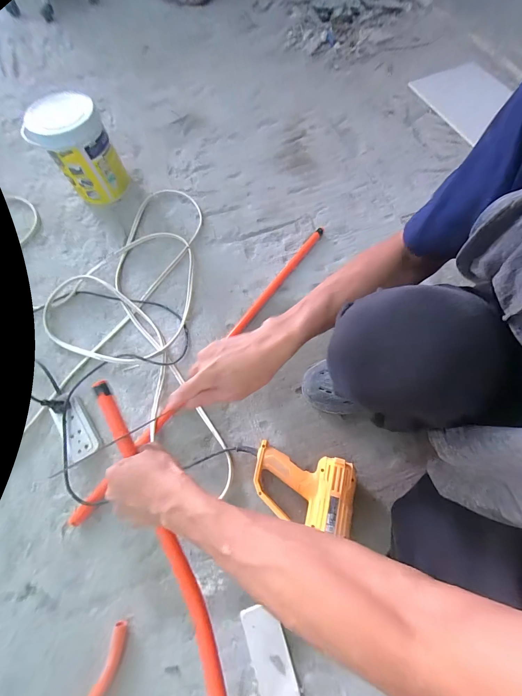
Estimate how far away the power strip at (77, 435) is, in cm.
60.0
